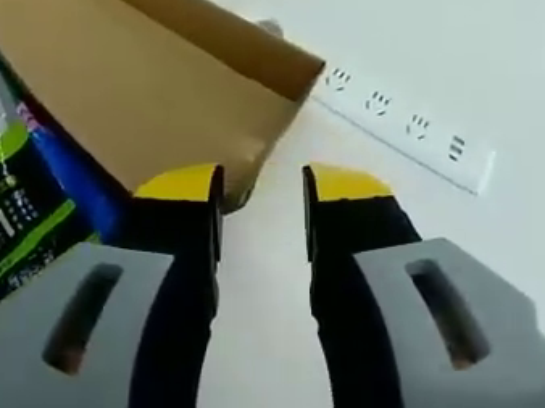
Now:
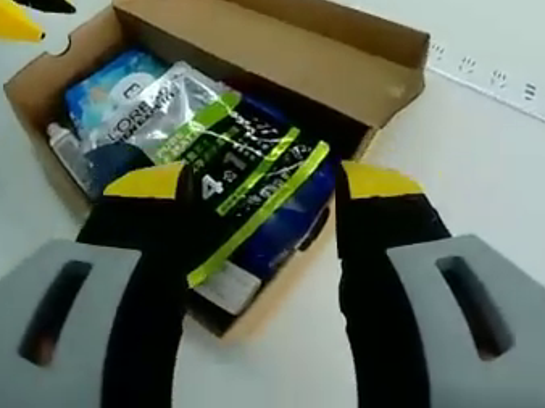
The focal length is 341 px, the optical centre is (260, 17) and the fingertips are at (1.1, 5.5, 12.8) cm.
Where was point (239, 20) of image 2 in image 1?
[101, 12]
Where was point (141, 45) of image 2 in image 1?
out of view
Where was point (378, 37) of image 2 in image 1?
[260, 57]
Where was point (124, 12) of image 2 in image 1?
out of view
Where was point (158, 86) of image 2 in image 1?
out of view
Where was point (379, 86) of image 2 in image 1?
[244, 122]
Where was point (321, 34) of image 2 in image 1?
[194, 44]
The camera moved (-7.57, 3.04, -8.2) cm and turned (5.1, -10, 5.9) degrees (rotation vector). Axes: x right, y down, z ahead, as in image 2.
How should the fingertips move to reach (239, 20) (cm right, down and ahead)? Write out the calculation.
Same point in image 1: (101, 12)
Lens distortion: too large to triangulate
Estimated depth ≈ 38.1 cm
Right of the camera = (x - centre x) × depth / focal length = (239 - 260) × 38.1 / 341 = -2.3 cm
Down from the camera = (y - centre y) × depth / focal length = (20 - 17) × 38.1 / 341 = 0.3 cm
From the fingertips = (right, down, depth) - fingertips = (-2.3, 0.3, 38.1) - (1.1, 5.5, 12.8) = (-3.4, -5.2, 25.3) cm
Between the fingers? no
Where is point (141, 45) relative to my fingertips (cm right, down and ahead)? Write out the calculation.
Same point in image 1: out of view, so can't triangulate
Estimated depth ≈ 35.2 cm
Right of the camera ≈ -12.9 cm
Down from the camera ≈ 3.1 cm
From the fingertips = (right, down, depth) - fingertips = (-12.9, 3.1, 35.2) - (1.1, 5.5, 12.8) = (-14.0, -2.4, 22.4) cm
Between the fingers? no
